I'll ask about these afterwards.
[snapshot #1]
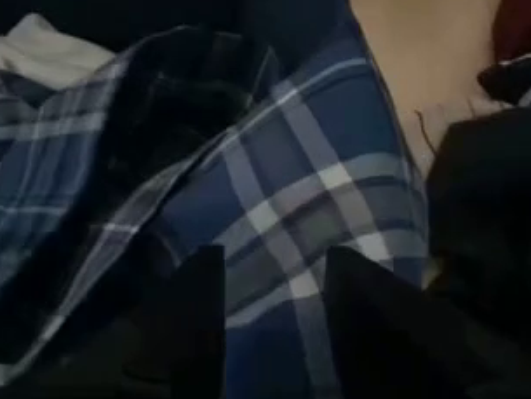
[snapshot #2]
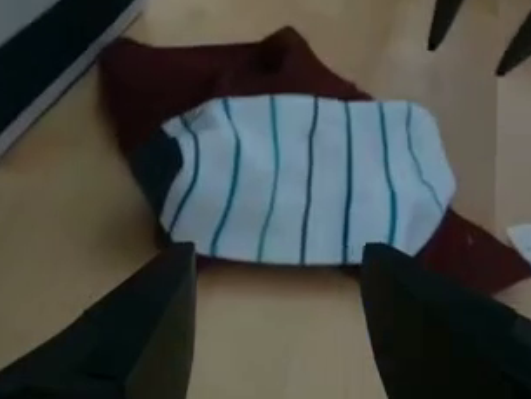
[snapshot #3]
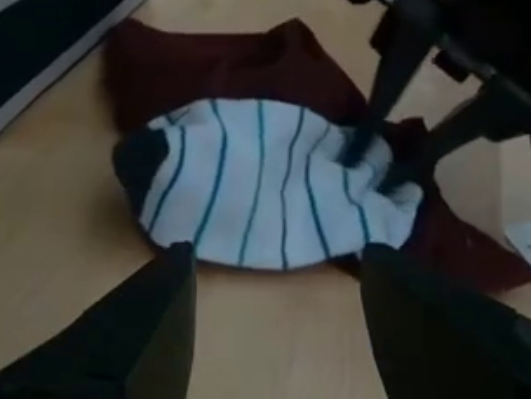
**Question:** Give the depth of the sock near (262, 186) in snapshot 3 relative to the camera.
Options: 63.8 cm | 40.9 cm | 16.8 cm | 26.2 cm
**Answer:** 26.2 cm

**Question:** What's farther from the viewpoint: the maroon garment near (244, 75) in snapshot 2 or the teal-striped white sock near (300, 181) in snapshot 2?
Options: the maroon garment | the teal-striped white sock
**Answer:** the maroon garment

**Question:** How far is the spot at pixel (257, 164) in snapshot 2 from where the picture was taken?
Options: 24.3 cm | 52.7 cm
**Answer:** 24.3 cm

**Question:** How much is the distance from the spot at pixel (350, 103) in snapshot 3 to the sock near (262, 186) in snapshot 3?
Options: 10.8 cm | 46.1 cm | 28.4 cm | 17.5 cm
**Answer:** 10.8 cm

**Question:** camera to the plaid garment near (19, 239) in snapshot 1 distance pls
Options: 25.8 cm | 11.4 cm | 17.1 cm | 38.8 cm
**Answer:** 17.1 cm

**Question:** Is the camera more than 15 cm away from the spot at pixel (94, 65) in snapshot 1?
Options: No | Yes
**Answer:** Yes

